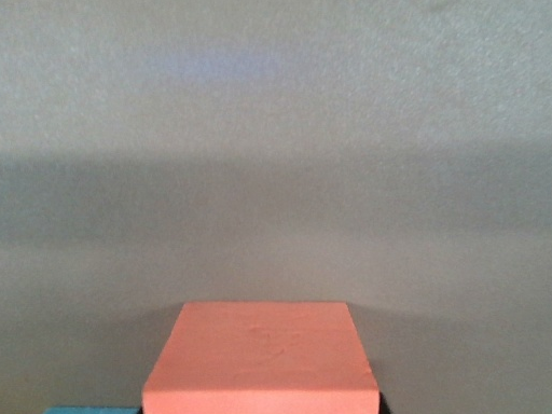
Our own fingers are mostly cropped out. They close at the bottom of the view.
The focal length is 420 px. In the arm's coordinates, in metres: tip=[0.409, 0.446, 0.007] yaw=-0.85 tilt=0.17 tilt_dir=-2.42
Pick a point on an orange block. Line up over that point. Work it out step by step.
Orange block: pixel (262, 391)
Spot straight below the gripper: (268, 386)
Gap right in the image ≈ 0.002 m
Gap up in the image ≈ 0.039 m
Image right, in the arm's axes = (cos(yaw), sin(yaw)) = (cos(-0.85), sin(-0.85)) = (0.660, -0.751)
Image up, in the arm's axes = (-sin(yaw), cos(yaw)) = (0.751, 0.660)
Move = gap right * image right + gap up * image up = 0.002 * (0.660, -0.751) + 0.039 * (0.751, 0.660) = (0.031, 0.024) m
New position = tip + move = (0.409, 0.446) + (0.031, 0.024) = (0.440, 0.470) m
Distance to move = sqrt(0.031^2 + 0.024^2) = 0.039 m
Lined up before the move (within 0.02 m)? 0.039 >= 0.02, so no
